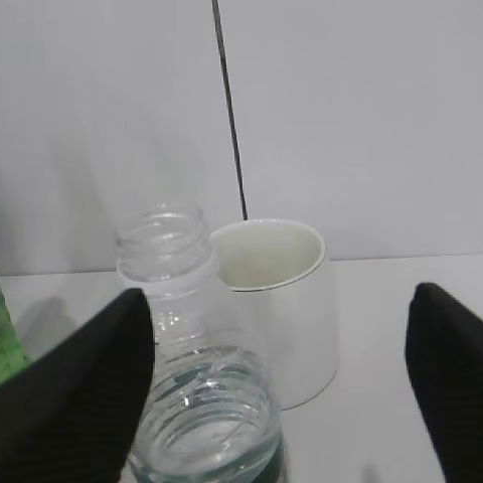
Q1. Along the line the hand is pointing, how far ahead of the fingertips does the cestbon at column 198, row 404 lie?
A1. 0.026 m.

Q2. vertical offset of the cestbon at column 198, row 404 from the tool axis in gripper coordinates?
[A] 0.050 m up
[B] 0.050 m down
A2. [B] 0.050 m down

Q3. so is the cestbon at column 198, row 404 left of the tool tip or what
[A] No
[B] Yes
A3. [B] Yes

